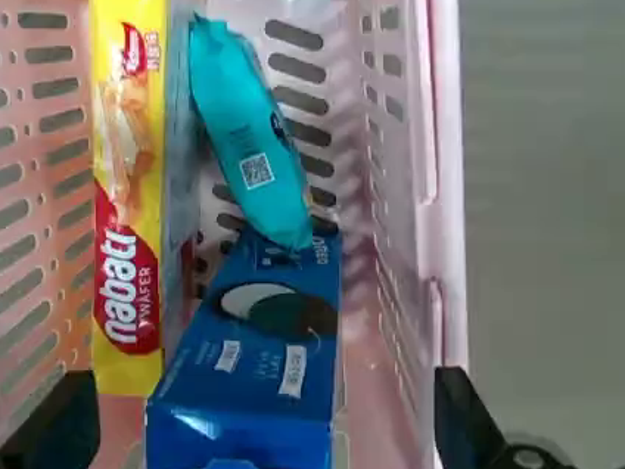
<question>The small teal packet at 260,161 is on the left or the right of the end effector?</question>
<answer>Going by the photo, left.</answer>
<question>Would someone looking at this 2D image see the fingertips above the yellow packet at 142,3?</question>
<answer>No.</answer>
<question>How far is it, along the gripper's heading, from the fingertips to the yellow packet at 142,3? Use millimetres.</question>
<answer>84mm ahead.</answer>
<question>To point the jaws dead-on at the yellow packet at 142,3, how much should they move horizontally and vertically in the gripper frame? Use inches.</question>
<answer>You'd move 2.2in to the left and 4.4in up.</answer>
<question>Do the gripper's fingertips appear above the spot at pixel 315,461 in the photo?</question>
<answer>Yes.</answer>
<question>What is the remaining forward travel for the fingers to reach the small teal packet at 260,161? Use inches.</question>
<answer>The small teal packet at 260,161 is 5.4in ahead.</answer>
